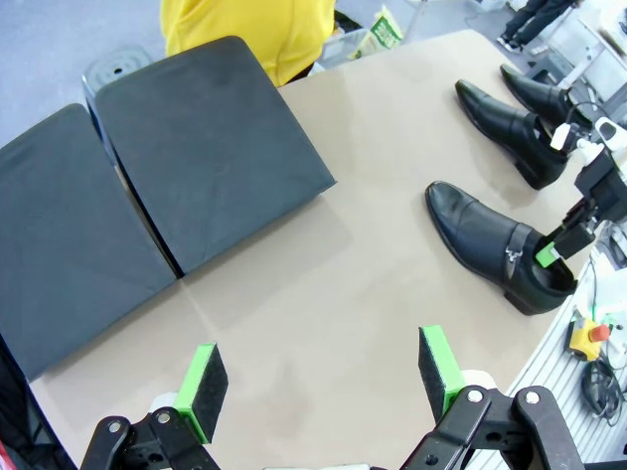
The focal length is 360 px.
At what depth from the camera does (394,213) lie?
520mm

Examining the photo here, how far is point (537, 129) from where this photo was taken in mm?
553

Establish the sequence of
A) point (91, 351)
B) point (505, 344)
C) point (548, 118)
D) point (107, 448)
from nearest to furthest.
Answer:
point (107, 448), point (91, 351), point (505, 344), point (548, 118)

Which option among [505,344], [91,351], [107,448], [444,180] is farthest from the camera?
[444,180]

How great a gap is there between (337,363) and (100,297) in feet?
0.922

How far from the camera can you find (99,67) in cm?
109.9

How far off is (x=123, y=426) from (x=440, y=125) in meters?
0.655

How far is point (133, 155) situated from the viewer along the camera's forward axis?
1.187 ft

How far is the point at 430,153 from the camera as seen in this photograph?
581mm

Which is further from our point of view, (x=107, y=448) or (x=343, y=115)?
(x=343, y=115)

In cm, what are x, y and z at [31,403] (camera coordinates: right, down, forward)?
(-71.8, 42.2, 63.9)

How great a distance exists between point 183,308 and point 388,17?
71.34 inches

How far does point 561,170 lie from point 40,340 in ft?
2.717

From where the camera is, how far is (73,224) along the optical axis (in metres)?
0.326

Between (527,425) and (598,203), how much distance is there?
0.421 m

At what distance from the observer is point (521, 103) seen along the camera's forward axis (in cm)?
72.1

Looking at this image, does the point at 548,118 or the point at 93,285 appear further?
the point at 548,118

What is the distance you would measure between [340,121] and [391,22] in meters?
1.452

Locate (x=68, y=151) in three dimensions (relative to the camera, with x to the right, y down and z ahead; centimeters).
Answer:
(-27.4, -9.5, 33.2)

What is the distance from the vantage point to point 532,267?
0.436 m

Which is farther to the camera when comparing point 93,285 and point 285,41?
point 285,41

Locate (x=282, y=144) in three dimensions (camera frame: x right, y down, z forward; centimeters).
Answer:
(-3.7, -11.0, 43.0)

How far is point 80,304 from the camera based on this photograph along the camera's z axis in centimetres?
31.6
